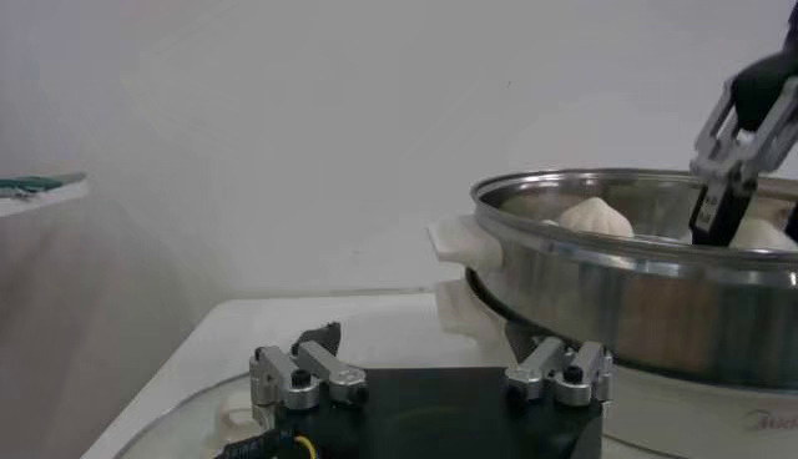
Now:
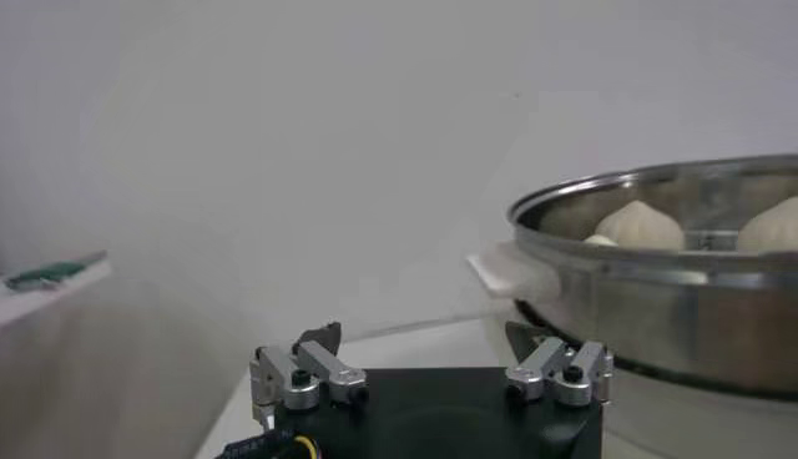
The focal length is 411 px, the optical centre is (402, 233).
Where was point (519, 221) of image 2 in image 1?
[483, 199]
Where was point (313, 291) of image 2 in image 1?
[285, 243]
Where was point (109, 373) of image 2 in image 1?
[74, 294]
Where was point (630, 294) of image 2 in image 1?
[556, 270]
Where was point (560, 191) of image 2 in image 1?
[527, 179]
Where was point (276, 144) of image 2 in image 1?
[267, 93]
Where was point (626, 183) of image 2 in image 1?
[588, 181]
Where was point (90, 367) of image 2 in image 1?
[56, 285]
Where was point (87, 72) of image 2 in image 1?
out of view
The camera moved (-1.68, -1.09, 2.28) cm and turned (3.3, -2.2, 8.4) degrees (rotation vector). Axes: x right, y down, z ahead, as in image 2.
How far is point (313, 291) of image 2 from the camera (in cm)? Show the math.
In image 1: (285, 243)
Lens distortion: small
With the camera's turn undone = (285, 243) rotated by (-3.3, 2.2, -8.4) degrees = (306, 282)
Shift in y = 282 - 291 = -9 px, too small to triangulate
Depth by eye ≈ 63.4 cm
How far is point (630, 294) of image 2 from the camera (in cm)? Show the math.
In image 1: (556, 270)
Lens distortion: small
With the camera's turn undone = (556, 270) rotated by (-3.3, 2.2, -8.4) degrees = (581, 270)
Shift in x = 581 - 630 = -49 px
Pixels from centre = 581 - 402 = 179 px
Depth = (focal length * move right - pixels from centre * move ahead) / shift = (411 * (-1.68) - 179 * 2.28) / (-49) = (-690.48 - 408.12) / (-49) = -1098.6 / (-49) = 22.4 cm
